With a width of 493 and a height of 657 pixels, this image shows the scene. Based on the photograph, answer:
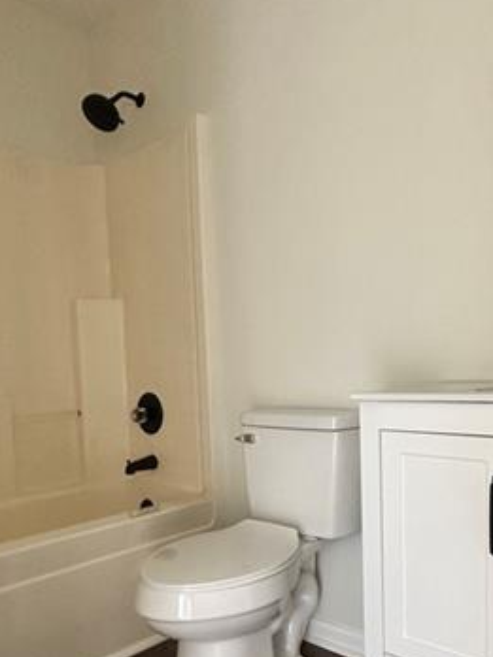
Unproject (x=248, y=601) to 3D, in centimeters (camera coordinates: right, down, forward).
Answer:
(0, 66, 131)

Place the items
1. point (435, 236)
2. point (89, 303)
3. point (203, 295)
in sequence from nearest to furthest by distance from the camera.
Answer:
1. point (435, 236)
2. point (203, 295)
3. point (89, 303)

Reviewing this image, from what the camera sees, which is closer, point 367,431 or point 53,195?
point 367,431

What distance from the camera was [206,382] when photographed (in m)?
2.19

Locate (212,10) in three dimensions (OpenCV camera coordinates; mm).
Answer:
(-116, -1083, 2229)

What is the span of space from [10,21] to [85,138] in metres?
0.48

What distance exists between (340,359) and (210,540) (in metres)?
0.67

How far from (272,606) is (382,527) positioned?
1.24ft

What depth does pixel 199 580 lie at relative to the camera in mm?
1307

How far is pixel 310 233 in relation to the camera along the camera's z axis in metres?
1.89

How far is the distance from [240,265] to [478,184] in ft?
2.82

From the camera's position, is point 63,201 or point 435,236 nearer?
point 435,236

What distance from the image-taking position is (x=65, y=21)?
105 inches

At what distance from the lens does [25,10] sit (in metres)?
2.55

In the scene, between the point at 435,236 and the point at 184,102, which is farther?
the point at 184,102

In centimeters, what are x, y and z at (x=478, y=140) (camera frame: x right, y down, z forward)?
(59, -45, 153)

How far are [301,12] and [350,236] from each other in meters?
0.72

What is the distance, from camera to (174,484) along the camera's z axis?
2.30 metres

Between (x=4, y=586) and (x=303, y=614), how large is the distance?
0.86 m

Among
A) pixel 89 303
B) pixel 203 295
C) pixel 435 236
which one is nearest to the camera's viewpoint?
pixel 435 236

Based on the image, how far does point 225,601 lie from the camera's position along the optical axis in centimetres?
129

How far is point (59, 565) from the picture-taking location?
66.7 inches

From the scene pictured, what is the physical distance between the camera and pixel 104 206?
2.70 metres
